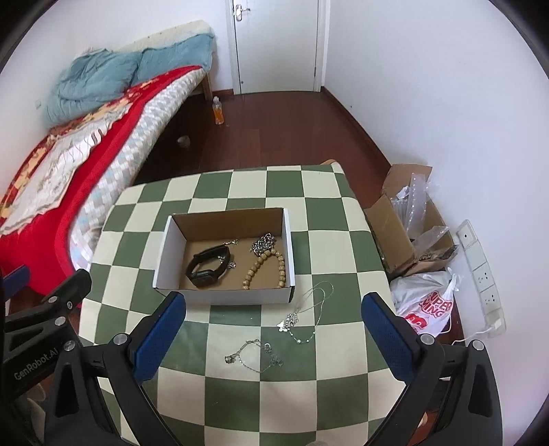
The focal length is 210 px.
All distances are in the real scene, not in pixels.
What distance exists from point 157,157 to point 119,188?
943mm

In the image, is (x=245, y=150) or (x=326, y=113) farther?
(x=326, y=113)

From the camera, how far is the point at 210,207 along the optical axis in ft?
1.292

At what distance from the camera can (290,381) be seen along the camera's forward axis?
22.8 centimetres

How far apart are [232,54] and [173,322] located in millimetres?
2268

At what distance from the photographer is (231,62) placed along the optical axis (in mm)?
1545

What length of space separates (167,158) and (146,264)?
117.7 centimetres

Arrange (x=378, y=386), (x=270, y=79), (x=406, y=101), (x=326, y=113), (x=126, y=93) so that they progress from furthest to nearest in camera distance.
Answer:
(x=270, y=79) > (x=326, y=113) > (x=126, y=93) > (x=406, y=101) > (x=378, y=386)

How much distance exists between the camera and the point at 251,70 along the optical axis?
1.658m

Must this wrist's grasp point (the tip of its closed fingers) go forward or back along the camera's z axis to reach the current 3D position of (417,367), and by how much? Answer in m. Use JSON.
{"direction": "back", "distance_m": 0.077}

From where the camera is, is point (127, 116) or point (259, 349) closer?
point (259, 349)

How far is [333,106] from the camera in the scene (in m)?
1.663

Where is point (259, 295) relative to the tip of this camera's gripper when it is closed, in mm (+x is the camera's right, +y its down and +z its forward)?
(-17, 40, 124)

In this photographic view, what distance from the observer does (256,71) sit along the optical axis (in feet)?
5.480

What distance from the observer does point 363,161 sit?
118.1 centimetres

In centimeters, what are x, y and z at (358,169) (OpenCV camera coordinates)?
(50.8, -37.9, 114.0)

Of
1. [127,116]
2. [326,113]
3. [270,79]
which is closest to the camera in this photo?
[127,116]

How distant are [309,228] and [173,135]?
1.550 meters

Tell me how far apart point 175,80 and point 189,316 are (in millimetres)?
1386

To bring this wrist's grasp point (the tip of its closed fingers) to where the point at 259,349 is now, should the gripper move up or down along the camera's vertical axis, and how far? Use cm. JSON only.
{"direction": "down", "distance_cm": 12.0}

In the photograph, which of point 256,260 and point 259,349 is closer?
point 259,349

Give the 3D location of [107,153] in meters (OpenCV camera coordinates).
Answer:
(-0.531, -0.257, 0.490)

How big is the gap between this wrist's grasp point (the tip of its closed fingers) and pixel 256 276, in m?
0.190

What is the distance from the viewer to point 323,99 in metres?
1.778

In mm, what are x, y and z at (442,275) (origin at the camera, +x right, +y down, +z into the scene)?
(572, 142, 535)

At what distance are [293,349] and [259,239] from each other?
0.594 feet

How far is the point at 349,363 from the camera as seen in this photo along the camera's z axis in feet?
0.778
